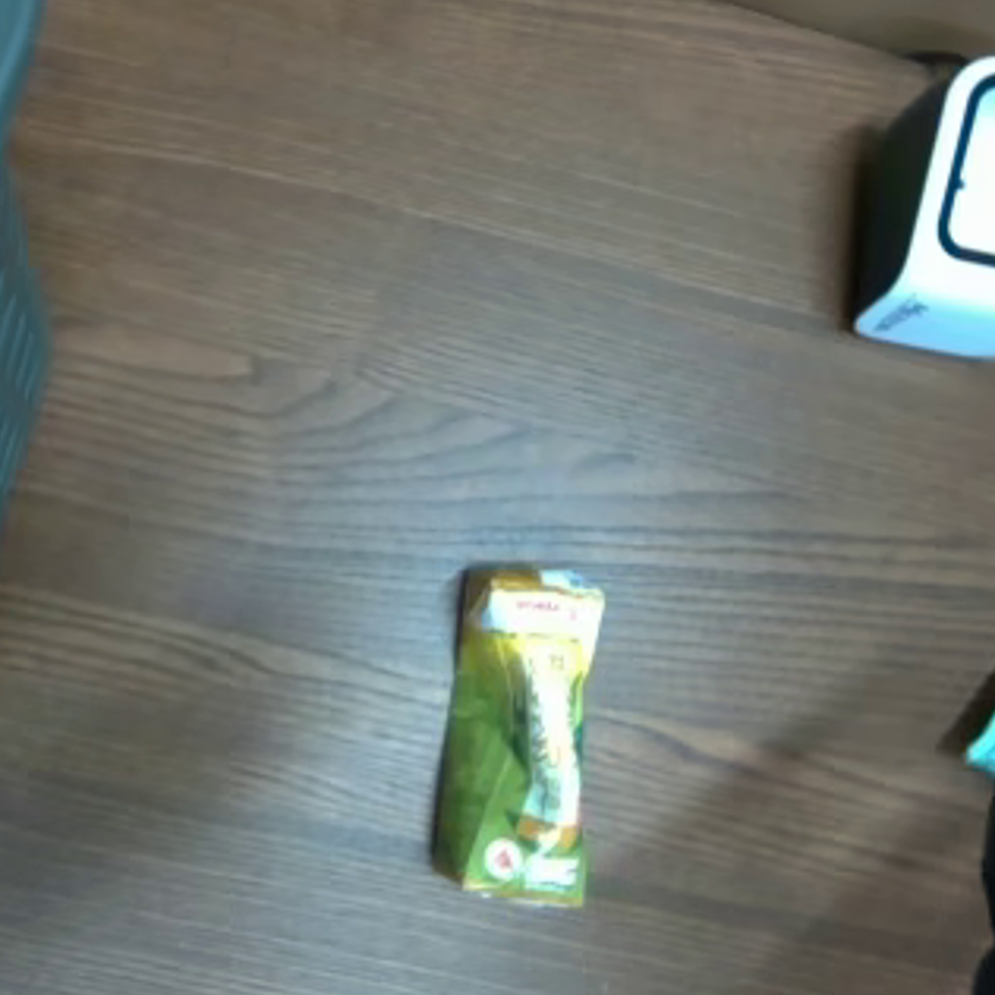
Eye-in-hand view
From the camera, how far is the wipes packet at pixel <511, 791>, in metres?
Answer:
It's about 0.419 metres away.
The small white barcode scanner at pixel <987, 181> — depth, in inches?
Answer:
The camera is 18.3 inches from the small white barcode scanner at pixel <987, 181>.
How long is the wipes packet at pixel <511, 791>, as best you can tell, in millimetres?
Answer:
It measures roughly 129 millimetres.
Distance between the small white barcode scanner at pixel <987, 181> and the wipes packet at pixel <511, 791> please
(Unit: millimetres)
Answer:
About 347 millimetres.
